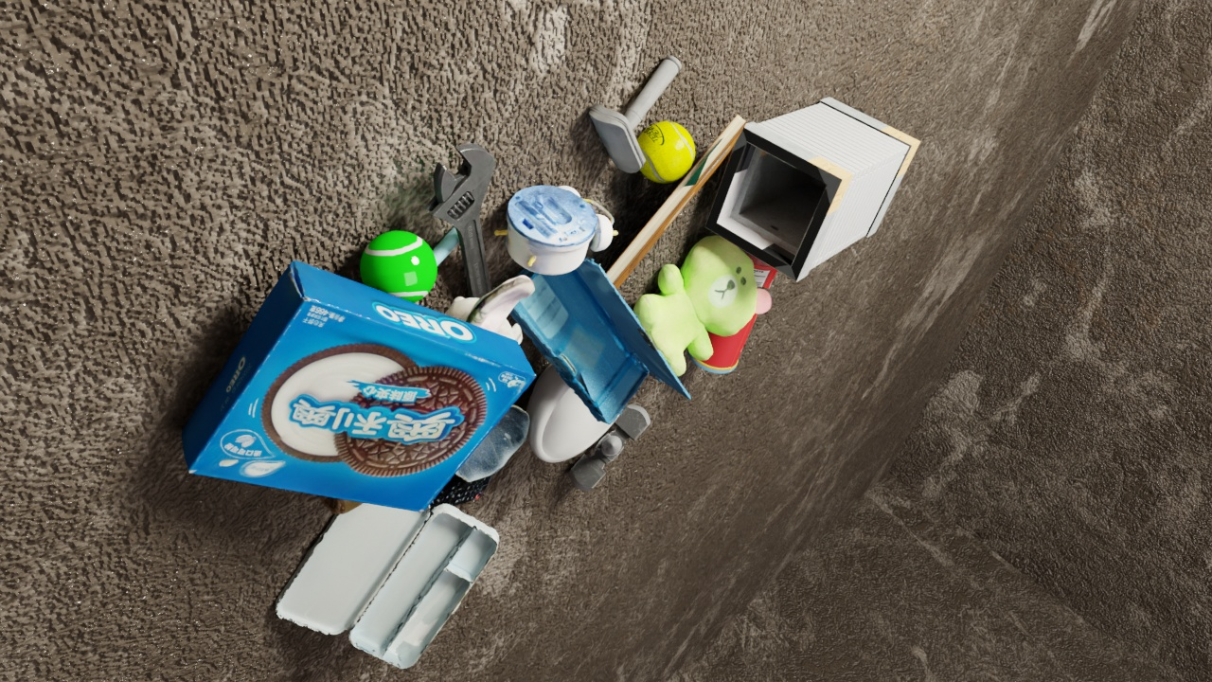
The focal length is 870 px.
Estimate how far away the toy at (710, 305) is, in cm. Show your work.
Opposite edges: (649, 336), (753, 263)
Physical span: about 17.3 cm
Span in pixels = sqrt((753 - 649)^2 + (336 - 263)^2) = 127 px
Distance = focal length * physical span / span in pixels = 870 * 17.3 / 127 = 118.5 cm
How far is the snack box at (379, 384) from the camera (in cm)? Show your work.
Opposite edges: (229, 357), (477, 447)
Physical span: about 23.1 cm
Span in pixels = sqrt((477 - 229)^2 + (447 - 357)^2) = 264 px
Distance = focal length * physical span / span in pixels = 870 * 23.1 / 264 = 76.1 cm
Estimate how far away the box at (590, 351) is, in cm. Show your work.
Opposite edges: (525, 272), (689, 398)
Physical span: about 22.8 cm
Span in pixels = sqrt((689 - 525)^2 + (398 - 272)^2) = 207 px
Distance = focal length * physical span / span in pixels = 870 * 22.8 / 207 = 95.8 cm
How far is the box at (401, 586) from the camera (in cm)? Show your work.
Opposite edges: (453, 505), (355, 648)
Physical span: about 19.9 cm
Span in pixels = sqrt((453 - 355)^2 + (648 - 505)^2) = 173 px
Distance = focal length * physical span / span in pixels = 870 * 19.9 / 173 = 100.1 cm
